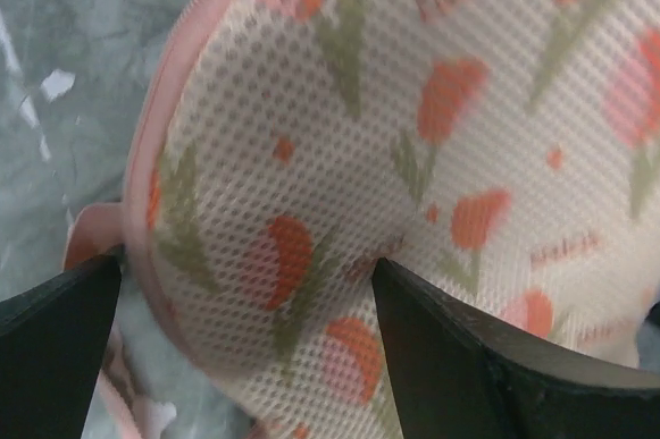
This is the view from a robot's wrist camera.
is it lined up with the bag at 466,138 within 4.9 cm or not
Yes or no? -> no
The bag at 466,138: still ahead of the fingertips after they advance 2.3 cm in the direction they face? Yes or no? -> no
